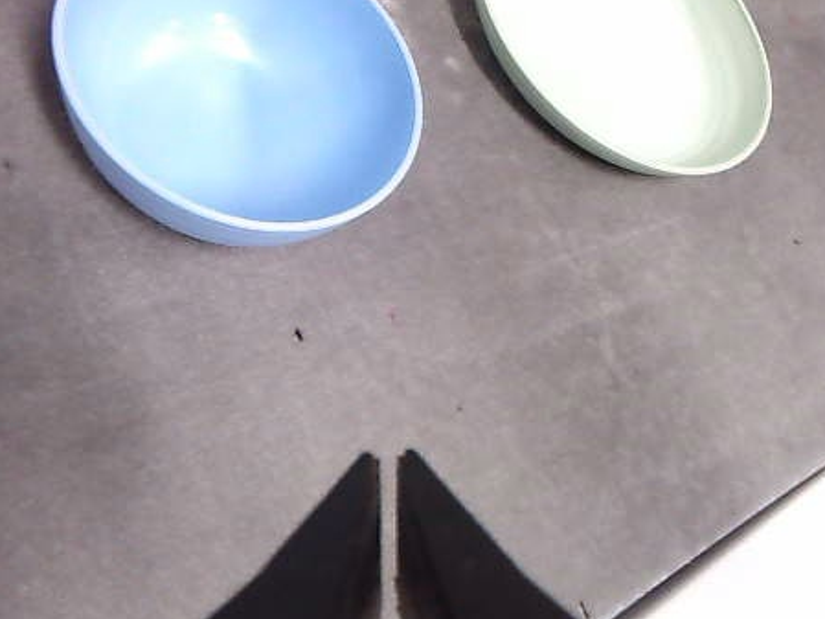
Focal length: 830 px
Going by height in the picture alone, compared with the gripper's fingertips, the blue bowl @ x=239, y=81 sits higher.
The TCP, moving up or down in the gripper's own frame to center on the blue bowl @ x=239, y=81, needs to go 2.5cm up.
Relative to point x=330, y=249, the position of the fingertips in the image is lower.
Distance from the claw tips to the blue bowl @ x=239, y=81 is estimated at 26.3cm.
